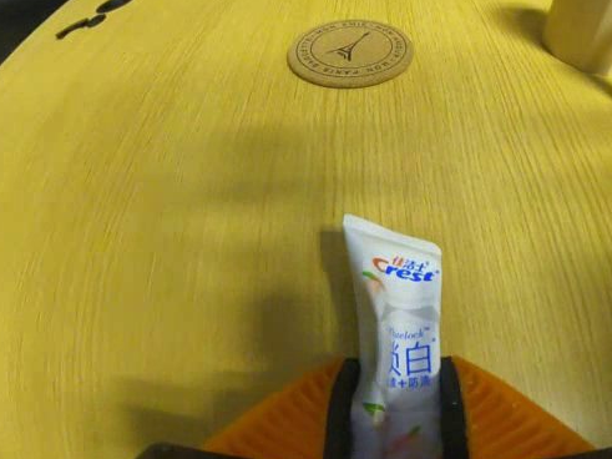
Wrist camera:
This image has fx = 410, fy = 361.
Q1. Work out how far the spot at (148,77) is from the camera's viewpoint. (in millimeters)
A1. 275

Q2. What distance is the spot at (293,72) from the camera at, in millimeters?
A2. 251

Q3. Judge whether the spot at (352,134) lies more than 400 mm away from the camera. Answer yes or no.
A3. No.

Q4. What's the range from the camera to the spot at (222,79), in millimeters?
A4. 258

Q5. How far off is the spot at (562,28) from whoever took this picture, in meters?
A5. 0.208

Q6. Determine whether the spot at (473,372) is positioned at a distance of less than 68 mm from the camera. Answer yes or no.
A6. No.

